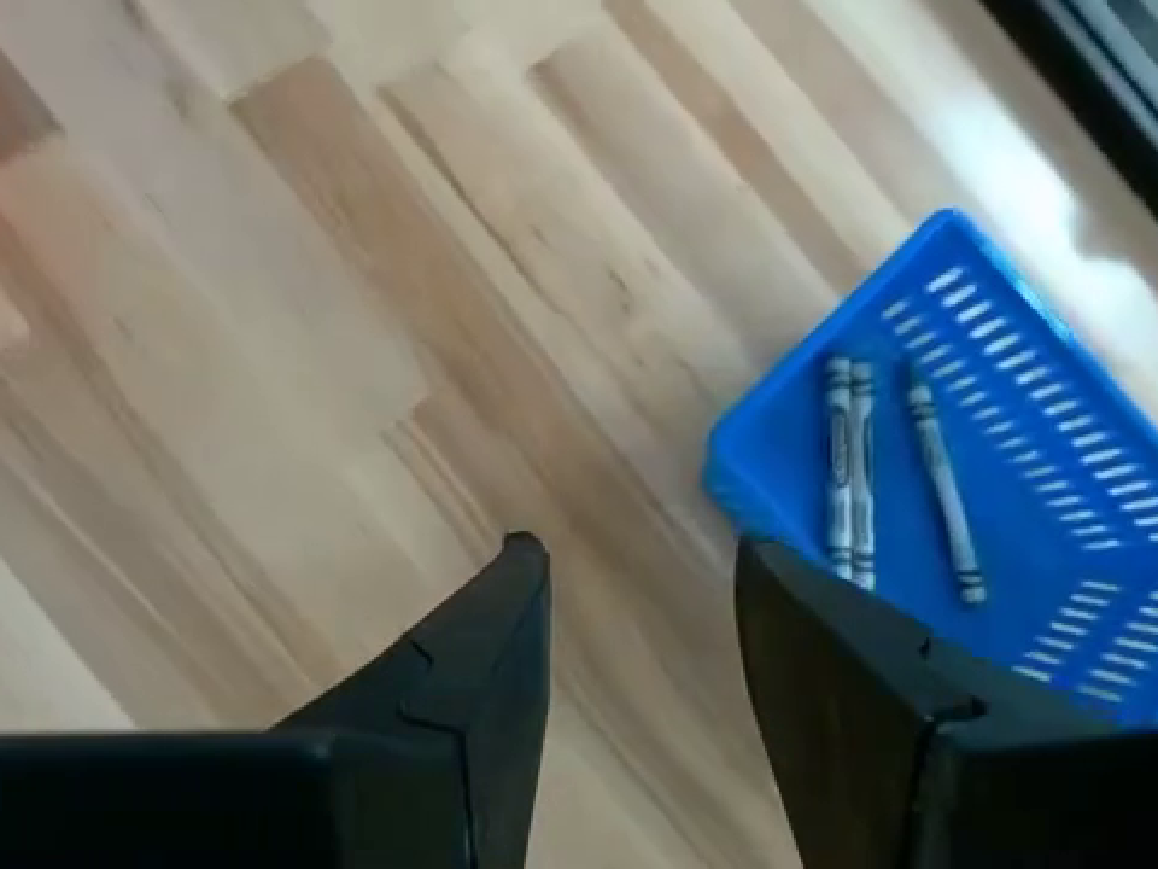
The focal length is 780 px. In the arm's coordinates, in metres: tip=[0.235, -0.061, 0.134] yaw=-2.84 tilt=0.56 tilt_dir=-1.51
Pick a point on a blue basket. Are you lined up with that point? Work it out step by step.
Blue basket: at (1050, 568)
Where the gripper would land: (547, 575)
Offset right in the image ≈ 0.184 m
Offset up in the image ≈ 0.003 m
Image right, in the arm's axes = (cos(yaw), sin(yaw)) = (cos(-2.84), sin(-2.84)) = (-0.955, -0.297)
Image up, in the arm's axes = (-sin(yaw), cos(yaw)) = (0.297, -0.955)
Move = offset right × image right + offset up × image up = 0.184 × (-0.955, -0.297) + 0.003 × (0.297, -0.955) = (-0.175, -0.058) m
Target = tip + move = (0.235, -0.061) + (-0.175, -0.058) = (0.060, -0.119) m
Distance to move = √((-0.175)² + (-0.058)²) = 0.184 m
Lined up (within 0.02 m)? 0.184 ≥ 0.02, so no
